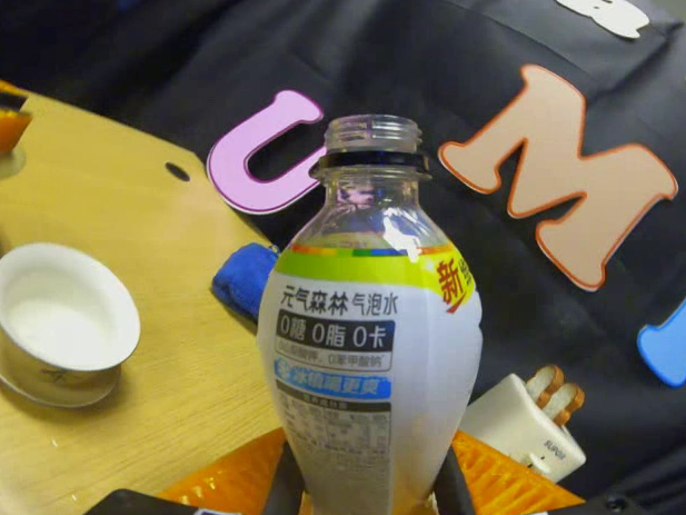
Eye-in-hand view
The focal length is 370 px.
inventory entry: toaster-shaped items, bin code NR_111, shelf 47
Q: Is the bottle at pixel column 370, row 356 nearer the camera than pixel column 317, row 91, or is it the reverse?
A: bottle at pixel column 370, row 356
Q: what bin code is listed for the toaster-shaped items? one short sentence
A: the bin code listed is NR_111.
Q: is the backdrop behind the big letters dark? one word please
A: yes
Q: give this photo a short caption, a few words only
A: gripper holding a labelled plastic bottle
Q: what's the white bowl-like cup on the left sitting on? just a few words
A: a saucer on the wooden table
